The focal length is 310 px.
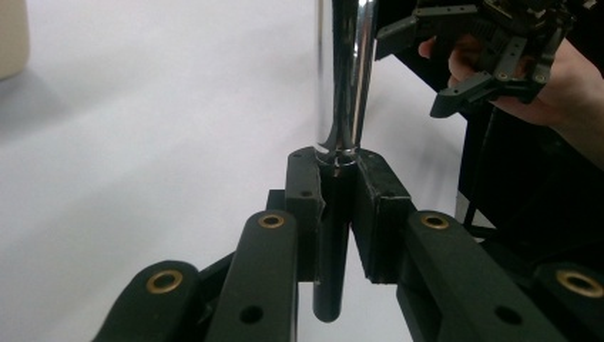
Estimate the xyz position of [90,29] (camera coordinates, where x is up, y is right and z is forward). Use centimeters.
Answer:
(9.7, -14.4, 20.9)

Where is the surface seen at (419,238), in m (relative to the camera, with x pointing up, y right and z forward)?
(-0.015, 0.026, 0.067)

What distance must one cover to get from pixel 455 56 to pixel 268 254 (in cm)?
30.1

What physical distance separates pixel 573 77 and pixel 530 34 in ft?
0.243

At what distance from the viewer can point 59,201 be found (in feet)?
0.472

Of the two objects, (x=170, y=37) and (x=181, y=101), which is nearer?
(x=181, y=101)

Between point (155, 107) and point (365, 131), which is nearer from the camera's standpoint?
point (155, 107)

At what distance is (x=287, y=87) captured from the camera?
0.941 ft

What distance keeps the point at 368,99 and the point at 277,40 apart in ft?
0.394

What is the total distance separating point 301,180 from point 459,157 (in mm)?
369

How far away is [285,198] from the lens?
0.078 meters

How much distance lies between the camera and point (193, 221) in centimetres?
17.2

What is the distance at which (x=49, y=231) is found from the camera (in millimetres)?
136

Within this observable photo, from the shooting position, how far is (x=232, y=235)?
0.589 ft

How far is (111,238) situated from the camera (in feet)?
0.482

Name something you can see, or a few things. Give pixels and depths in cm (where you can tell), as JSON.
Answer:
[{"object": "handle", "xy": [331, 284], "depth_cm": 11.0}, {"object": "chrome ferrule", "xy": [349, 70]}]

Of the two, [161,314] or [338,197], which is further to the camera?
[338,197]

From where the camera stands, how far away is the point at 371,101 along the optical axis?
1.159 ft
